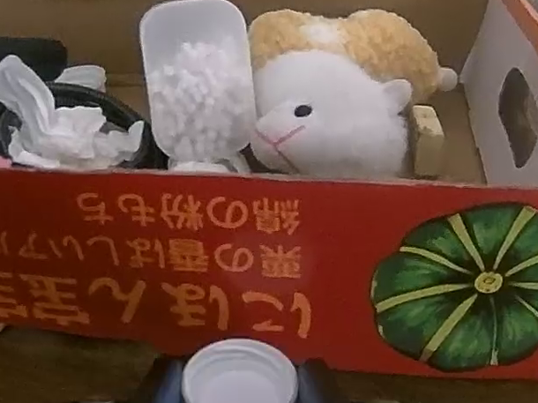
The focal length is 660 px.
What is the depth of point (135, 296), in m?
0.190
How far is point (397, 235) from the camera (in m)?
0.160
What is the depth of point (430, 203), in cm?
15.3
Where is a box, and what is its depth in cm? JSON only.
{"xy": [485, 269], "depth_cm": 16.1}
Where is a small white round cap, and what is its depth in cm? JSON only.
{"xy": [240, 384], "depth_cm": 13.4}
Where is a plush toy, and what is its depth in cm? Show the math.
Pixel: (328, 122)
Edges: (257, 110), (405, 118)
Size in the image = sqrt((405 - 257)**2 + (118 - 110)**2) = 148 px
Real size ~ 5.9 cm
Distance from the camera = focal length * real size / size in the image = 660 * 5.9 / 148 = 26.3 cm
